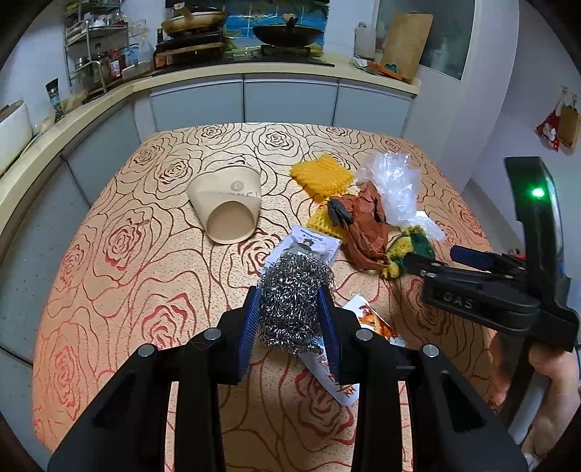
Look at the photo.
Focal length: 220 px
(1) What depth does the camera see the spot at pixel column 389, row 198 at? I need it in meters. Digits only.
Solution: 0.24
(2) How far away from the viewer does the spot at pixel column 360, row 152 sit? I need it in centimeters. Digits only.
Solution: 38
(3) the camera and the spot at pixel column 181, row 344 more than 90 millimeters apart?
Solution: yep
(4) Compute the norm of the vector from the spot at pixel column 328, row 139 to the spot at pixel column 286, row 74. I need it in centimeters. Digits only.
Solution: 47
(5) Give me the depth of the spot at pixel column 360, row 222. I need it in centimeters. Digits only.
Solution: 20
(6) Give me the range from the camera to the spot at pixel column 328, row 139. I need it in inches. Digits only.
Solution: 16
